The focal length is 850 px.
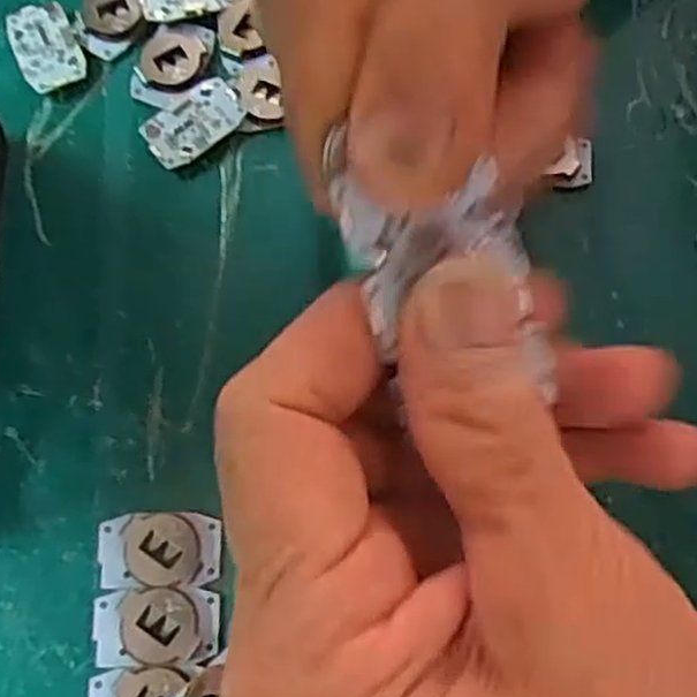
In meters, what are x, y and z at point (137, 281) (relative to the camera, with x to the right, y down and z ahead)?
(-0.060, -0.019, 0.242)

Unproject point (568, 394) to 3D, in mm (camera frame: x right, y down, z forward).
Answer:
(41, 9, 157)

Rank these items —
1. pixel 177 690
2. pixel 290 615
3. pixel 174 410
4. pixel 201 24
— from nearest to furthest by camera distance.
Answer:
1. pixel 290 615
2. pixel 177 690
3. pixel 174 410
4. pixel 201 24

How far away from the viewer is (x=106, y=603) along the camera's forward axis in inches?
8.41

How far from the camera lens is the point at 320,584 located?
0.127 meters

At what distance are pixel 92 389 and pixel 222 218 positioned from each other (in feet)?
0.198

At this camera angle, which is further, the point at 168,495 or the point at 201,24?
the point at 201,24

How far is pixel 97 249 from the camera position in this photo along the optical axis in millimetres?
245

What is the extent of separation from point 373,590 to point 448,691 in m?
0.018

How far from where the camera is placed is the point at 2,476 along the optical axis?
22.9 cm

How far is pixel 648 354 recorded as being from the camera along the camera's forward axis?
0.156 metres

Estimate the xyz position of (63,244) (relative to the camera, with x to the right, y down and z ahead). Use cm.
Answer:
(-8.1, -3.0, 24.5)

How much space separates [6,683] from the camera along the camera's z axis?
0.707 ft

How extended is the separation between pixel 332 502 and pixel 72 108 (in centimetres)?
17.3

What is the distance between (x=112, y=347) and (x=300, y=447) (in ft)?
0.382

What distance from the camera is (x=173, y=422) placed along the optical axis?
0.230 metres

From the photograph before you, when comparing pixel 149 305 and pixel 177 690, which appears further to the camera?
pixel 149 305

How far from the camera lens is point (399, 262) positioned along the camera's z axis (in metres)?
0.149

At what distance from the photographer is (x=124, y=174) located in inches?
9.85

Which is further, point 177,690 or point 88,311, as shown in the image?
point 88,311

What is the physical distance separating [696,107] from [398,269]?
0.151m

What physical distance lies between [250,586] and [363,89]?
3.27 inches

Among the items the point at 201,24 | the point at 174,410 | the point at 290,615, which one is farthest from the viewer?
the point at 201,24
